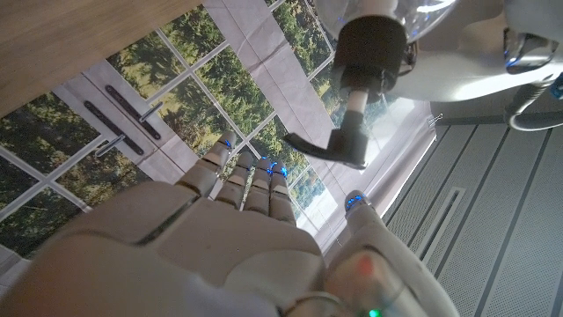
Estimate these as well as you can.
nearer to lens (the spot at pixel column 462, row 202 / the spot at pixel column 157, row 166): The spot at pixel column 157, row 166
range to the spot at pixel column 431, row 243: 130.3 cm
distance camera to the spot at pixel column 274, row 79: 55.9 cm
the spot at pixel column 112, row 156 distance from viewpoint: 40.5 cm
